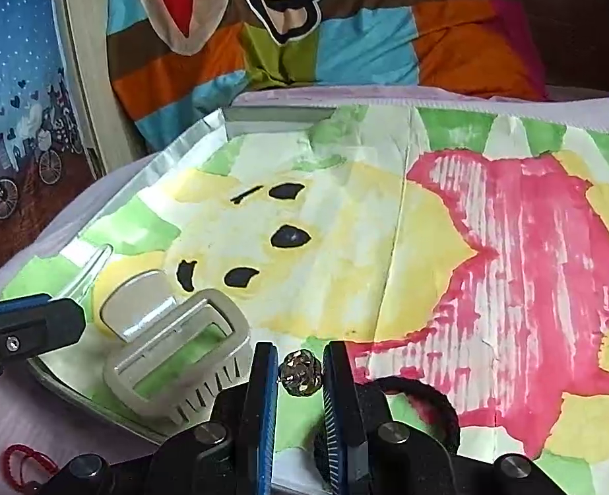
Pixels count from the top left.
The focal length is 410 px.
Q1. is point x=299, y=85 nearer to camera compared to point x=409, y=183
Yes or no?
A1. no

Q2. Judging by depth only, is point x=185, y=343 nearer to the viewer than point x=68, y=78? Yes or no?
A2. yes

Q3. Guess how far point x=131, y=255 is from the lens.
A3. 0.225 m

Q4. What's the distance from my viewpoint to point x=582, y=380?
A4. 0.144 m

Q5. Say the depth of point x=194, y=109.
A5. 1.071 m

Q6. From point x=409, y=183, how far is point x=299, y=85?
A6. 0.857 m

